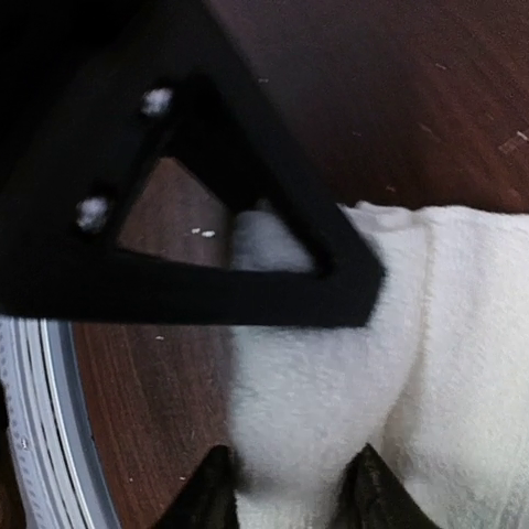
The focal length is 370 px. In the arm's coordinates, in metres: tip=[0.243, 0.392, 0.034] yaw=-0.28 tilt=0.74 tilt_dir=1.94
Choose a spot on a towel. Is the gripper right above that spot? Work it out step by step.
Towel: at (485, 379)
Spot straight below the gripper: (292, 462)
Error right in the picture ≈ 0.049 m
Error up in the picture ≈ 0.021 m
Picture right, in the arm's axes = (cos(yaw), sin(yaw)) = (cos(-0.28), sin(-0.28)) = (0.961, -0.276)
Picture up, in the arm's axes = (-sin(yaw), cos(yaw)) = (0.276, 0.961)
Move = error right · picture right + error up · picture up = 0.049 · (0.961, -0.276) + 0.021 · (0.276, 0.961) = (0.053, 0.007) m
Goal = tip + move = (0.243, 0.392) + (0.053, 0.007) = (0.296, 0.399) m
Distance to move = √(0.053² + 0.007²) = 0.053 m
Lined up (within 0.02 m)? 0.053 ≥ 0.02, so no
